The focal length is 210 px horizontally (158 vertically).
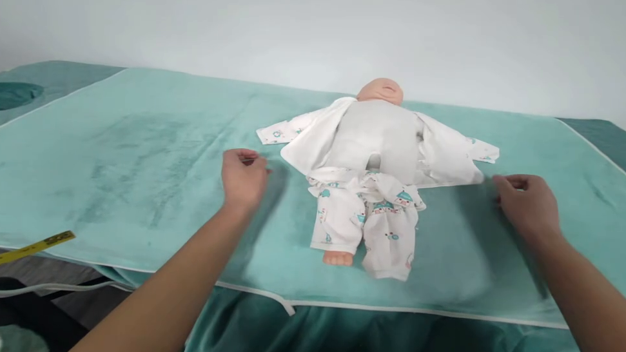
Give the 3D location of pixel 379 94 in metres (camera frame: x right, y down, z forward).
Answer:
(0.139, -0.230, 0.407)

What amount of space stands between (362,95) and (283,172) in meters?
0.286

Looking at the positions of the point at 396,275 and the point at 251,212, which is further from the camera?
the point at 251,212

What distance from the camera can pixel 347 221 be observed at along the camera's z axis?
0.907ft

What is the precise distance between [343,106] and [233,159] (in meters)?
0.240

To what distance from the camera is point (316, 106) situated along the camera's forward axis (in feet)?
1.785

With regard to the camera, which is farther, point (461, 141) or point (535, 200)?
point (461, 141)

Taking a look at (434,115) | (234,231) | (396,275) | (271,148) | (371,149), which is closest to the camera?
(396,275)

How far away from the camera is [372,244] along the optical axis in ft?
0.858

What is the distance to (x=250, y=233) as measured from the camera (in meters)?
0.358

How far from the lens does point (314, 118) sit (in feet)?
1.388

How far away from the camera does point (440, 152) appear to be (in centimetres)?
37.0

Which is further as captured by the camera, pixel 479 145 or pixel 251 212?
pixel 479 145

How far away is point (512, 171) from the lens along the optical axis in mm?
379

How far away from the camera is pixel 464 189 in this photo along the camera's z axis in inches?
13.82

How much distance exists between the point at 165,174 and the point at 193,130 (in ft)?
0.459

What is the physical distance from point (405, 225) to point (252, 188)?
211 mm

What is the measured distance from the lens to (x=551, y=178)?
1.201ft

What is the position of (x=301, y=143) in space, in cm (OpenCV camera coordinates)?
(-2.2, -8.7, 41.7)

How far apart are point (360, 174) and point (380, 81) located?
31.2cm

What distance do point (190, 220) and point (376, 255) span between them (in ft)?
0.905

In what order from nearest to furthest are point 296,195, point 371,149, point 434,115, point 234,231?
point 234,231 < point 371,149 < point 296,195 < point 434,115

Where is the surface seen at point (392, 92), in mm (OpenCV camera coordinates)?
(164, -232, 397)
